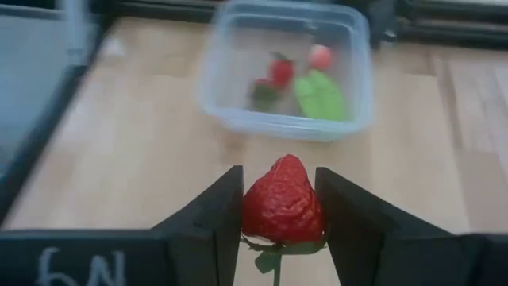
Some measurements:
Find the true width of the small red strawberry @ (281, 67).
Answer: Roughly 3.2 centimeters.
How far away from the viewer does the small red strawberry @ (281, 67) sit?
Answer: Roughly 32.0 centimeters.
